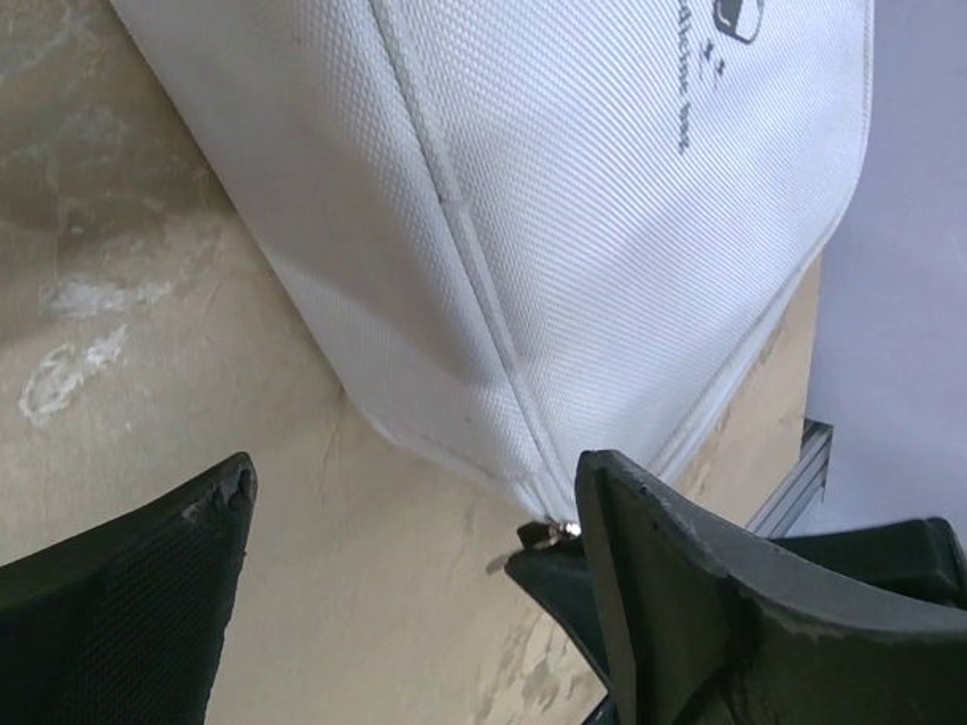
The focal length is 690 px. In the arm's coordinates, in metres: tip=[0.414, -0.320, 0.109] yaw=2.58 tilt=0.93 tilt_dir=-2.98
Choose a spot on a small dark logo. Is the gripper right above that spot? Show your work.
Small dark logo: at (738, 2)
Where the gripper would land: (224, 371)
Offset right in the image ≈ 0.112 m
Offset up in the image ≈ 0.108 m
Image right, in the arm's axes = (cos(yaw), sin(yaw)) = (cos(2.58), sin(2.58)) = (-0.846, 0.533)
Image up, in the arm's axes = (-sin(yaw), cos(yaw)) = (-0.533, -0.846)
Move = offset right × image right + offset up × image up = 0.112 × (-0.846, 0.533) + 0.108 × (-0.533, -0.846) = (-0.152, -0.032) m
Goal = tip + move = (0.414, -0.320) + (-0.152, -0.032) = (0.262, -0.352) m
Distance to move = √((-0.152)² + (-0.032)²) = 0.155 m
Lined up (within 0.02 m)? 0.155 ≥ 0.02, so no
